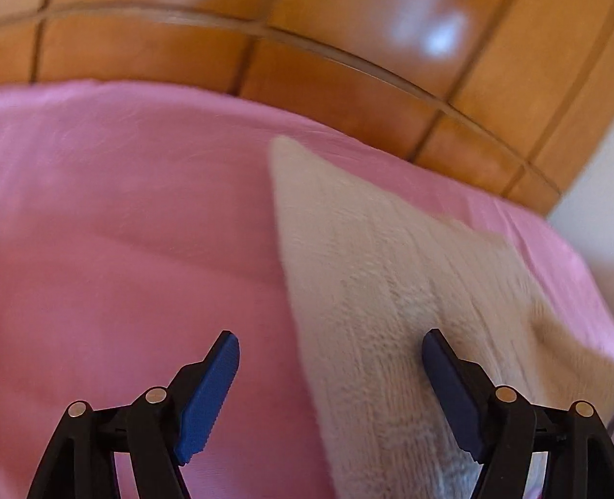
In this photo, of the point at (x=580, y=247) and the point at (x=178, y=321), the more distant one is the point at (x=580, y=247).
The image puts the point at (x=466, y=29) at a depth of 37 cm.
Depth comparison of the point at (x=416, y=173) and the point at (x=122, y=94): the farther is the point at (x=416, y=173).
A string stretched from the point at (x=416, y=173) to the point at (x=580, y=247) would measure 86 cm.
